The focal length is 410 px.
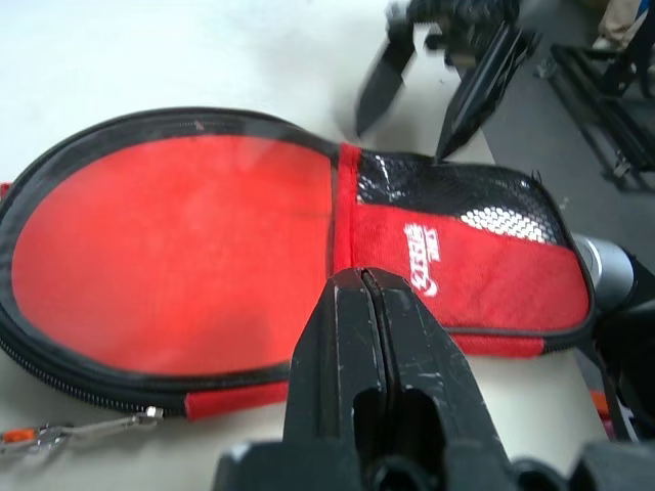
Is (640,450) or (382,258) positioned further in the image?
(382,258)

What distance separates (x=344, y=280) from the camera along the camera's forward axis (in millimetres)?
82

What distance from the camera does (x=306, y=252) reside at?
0.648ft

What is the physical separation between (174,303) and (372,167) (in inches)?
5.09

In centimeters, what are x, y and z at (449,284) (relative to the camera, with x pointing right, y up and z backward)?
(5.8, -1.8, -19.3)

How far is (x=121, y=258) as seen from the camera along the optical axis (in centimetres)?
17.6

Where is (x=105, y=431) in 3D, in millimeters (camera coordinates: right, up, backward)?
(-89, -74, -159)

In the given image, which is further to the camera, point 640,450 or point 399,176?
point 399,176

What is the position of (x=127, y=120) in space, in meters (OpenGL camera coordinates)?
(-0.113, 0.072, -0.226)

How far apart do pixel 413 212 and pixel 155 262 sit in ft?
0.425

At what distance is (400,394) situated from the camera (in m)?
0.059

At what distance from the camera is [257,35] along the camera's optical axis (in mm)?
375

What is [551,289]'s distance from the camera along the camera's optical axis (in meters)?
0.211

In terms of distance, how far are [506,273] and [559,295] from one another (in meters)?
0.036

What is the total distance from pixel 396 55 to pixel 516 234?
13.3cm

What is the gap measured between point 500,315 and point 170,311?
0.482ft

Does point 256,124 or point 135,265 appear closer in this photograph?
point 135,265

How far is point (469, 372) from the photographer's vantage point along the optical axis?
62 mm

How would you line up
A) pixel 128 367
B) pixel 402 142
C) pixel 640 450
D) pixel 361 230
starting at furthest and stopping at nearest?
pixel 402 142 → pixel 361 230 → pixel 128 367 → pixel 640 450

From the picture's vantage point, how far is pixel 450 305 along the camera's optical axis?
0.611 ft

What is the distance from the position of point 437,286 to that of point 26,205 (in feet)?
0.629

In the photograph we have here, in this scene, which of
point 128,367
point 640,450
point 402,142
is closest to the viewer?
point 640,450

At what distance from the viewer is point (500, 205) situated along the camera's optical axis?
0.235 metres
